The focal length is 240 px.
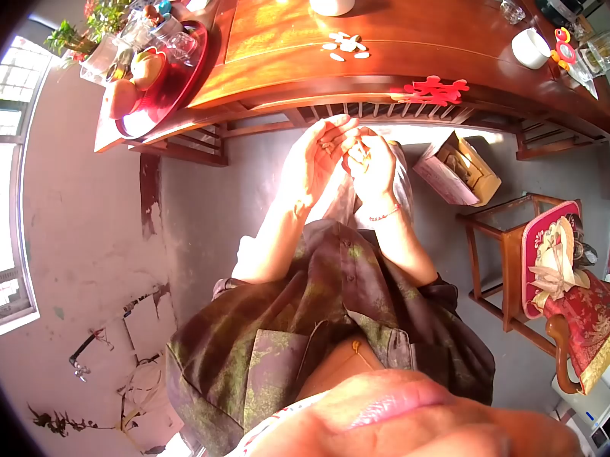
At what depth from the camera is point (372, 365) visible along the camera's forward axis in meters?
0.200

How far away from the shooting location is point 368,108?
0.841m

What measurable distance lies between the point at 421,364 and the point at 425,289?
195mm

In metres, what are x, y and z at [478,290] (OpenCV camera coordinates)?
(0.803, 0.298, 0.850)

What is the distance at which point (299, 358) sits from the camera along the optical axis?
7.09 inches

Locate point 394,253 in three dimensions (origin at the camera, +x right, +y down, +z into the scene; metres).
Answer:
(0.147, 0.041, 0.367)

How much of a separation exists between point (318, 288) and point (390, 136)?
35.19 inches

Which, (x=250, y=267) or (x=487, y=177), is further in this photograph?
(x=487, y=177)

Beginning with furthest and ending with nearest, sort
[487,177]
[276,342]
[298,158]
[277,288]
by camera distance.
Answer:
[487,177]
[277,288]
[298,158]
[276,342]

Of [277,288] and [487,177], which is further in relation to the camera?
[487,177]

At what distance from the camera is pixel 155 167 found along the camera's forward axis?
116.1 cm

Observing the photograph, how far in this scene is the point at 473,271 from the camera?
2.808 ft

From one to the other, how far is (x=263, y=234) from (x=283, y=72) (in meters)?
0.280

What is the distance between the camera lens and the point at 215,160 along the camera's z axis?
1.100 metres

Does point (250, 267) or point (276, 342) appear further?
point (250, 267)

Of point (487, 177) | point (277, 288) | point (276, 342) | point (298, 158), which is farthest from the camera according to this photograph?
point (487, 177)

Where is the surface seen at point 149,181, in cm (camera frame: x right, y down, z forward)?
(-90.6, -26.5, 111.6)

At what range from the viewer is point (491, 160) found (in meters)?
0.863

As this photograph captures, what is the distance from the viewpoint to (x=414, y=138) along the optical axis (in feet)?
3.117

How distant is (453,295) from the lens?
1.096ft

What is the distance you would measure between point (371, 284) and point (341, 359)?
0.133m

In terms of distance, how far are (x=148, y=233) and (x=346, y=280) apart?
4.006 ft

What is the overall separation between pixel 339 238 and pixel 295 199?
12.0cm
